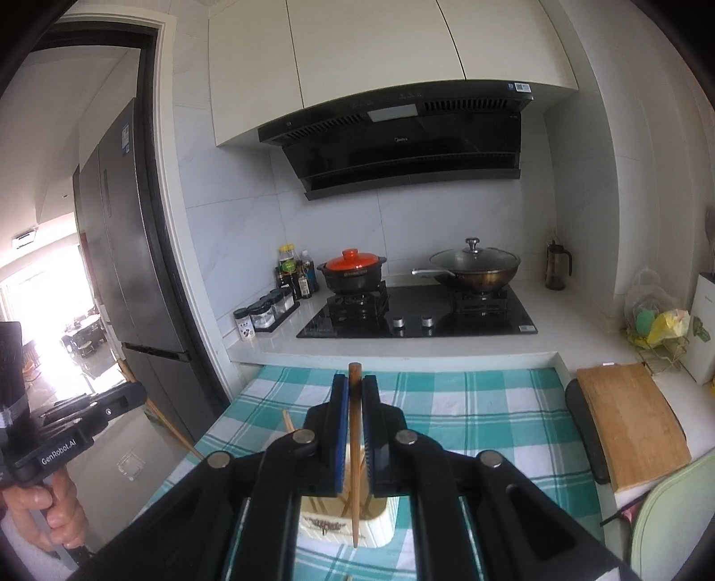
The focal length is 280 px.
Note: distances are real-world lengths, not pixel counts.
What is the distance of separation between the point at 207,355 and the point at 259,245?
519 millimetres

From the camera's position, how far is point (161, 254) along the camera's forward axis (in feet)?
2.40

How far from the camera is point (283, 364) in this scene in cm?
83.2

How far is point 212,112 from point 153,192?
0.41 m

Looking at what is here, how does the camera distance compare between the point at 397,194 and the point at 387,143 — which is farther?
the point at 397,194

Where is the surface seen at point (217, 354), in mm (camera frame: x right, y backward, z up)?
(-466, -855, -156)

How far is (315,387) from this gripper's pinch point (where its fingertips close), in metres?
0.63

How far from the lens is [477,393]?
0.58 metres

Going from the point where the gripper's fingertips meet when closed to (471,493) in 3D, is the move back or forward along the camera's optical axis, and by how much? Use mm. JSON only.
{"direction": "back", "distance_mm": 68}

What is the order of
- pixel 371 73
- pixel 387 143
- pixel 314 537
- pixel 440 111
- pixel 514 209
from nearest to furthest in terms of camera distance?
pixel 314 537 < pixel 371 73 < pixel 440 111 < pixel 387 143 < pixel 514 209

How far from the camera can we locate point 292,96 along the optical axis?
669 millimetres

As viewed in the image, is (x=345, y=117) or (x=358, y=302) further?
(x=358, y=302)

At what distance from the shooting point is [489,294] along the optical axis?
81.2 centimetres

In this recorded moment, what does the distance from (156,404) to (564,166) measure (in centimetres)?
241.2

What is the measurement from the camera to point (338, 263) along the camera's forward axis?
95.1 cm

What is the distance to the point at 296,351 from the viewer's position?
81.7 cm

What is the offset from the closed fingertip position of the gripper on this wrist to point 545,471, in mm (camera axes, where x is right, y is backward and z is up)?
(348, -211, -257)

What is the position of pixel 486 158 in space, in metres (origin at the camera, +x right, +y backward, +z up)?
(0.494, -0.816, 0.557)

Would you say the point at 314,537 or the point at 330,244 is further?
the point at 330,244

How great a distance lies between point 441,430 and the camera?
51.3cm

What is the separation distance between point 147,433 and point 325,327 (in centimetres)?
190.5

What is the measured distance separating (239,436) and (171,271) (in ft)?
1.82

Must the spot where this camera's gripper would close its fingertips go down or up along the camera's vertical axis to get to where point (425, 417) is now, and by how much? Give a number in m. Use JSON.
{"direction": "down", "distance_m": 0.201}

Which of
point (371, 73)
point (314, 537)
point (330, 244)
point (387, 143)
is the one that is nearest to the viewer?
point (314, 537)

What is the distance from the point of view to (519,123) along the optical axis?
647mm

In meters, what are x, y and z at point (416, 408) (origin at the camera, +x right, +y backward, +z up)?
(0.145, -0.588, -0.227)

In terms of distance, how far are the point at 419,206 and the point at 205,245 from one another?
2.770 ft
